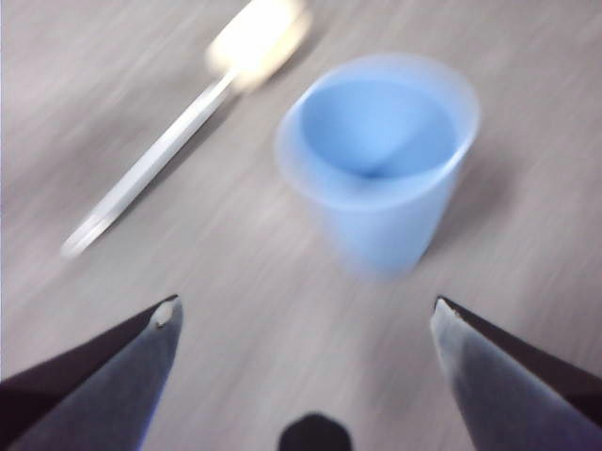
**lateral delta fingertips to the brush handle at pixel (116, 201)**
14.1 cm to the left

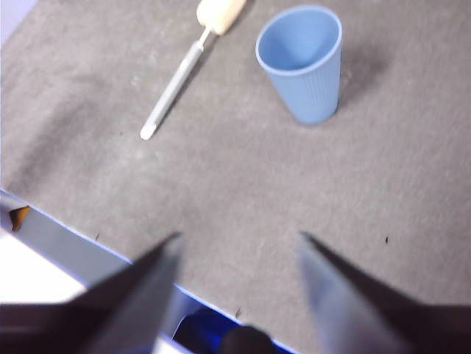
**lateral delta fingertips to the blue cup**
6.2 cm to the right

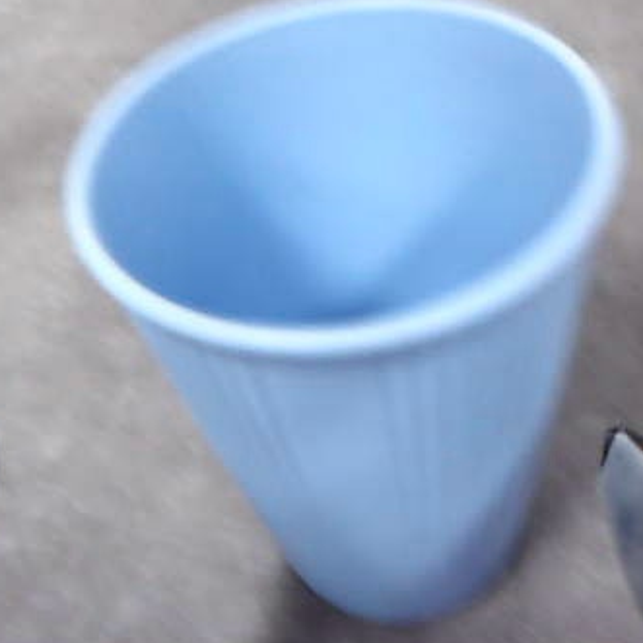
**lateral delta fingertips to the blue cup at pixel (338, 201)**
0.8 cm to the right

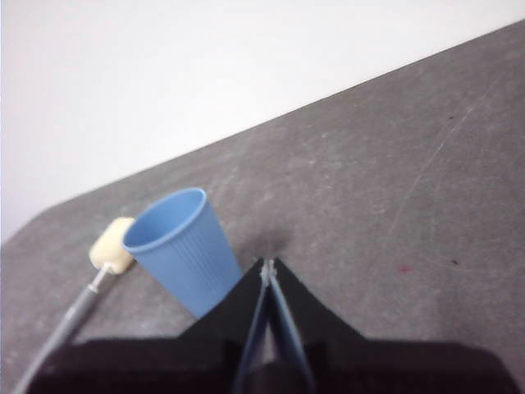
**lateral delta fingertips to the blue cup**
7.0 cm to the left

